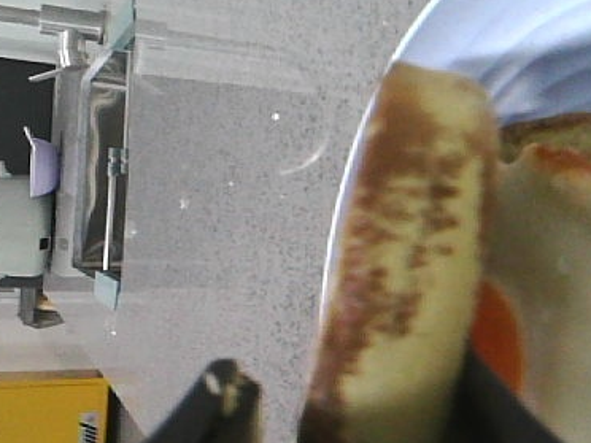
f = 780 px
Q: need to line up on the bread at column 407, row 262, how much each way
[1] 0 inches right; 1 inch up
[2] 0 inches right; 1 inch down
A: [1] 0 inches right; 1 inch up
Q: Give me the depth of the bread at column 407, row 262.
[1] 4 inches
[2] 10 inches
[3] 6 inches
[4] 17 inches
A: [1] 4 inches
